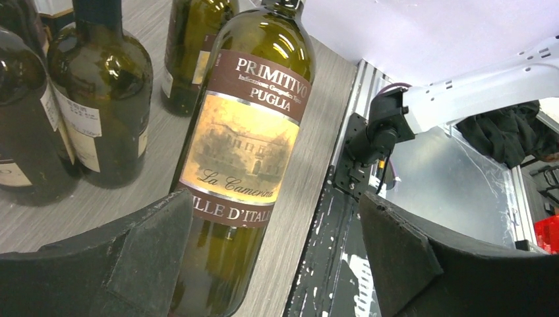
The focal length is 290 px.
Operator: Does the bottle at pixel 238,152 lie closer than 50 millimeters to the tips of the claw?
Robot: yes
